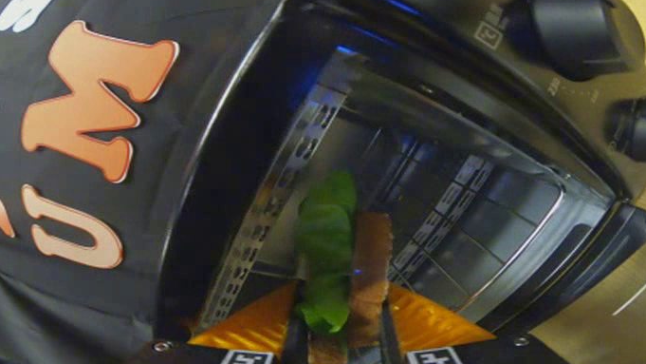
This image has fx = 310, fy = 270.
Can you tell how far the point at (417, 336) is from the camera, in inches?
3.5 in
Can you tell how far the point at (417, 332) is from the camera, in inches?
3.6 in
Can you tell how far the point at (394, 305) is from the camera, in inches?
4.5 in
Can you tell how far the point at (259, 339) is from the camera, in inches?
3.6 in
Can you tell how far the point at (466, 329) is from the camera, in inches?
3.5 in
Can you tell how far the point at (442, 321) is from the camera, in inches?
3.8 in
